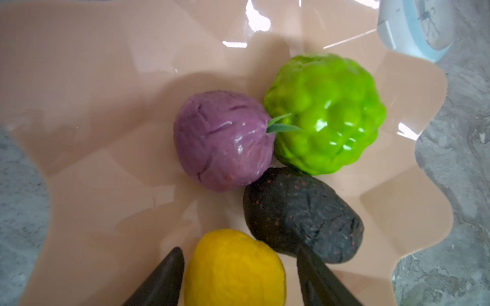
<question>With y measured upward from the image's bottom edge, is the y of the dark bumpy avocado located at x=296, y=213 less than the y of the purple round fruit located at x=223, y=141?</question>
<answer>Yes</answer>
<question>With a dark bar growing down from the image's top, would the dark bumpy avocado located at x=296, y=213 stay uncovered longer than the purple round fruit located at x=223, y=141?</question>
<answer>Yes</answer>
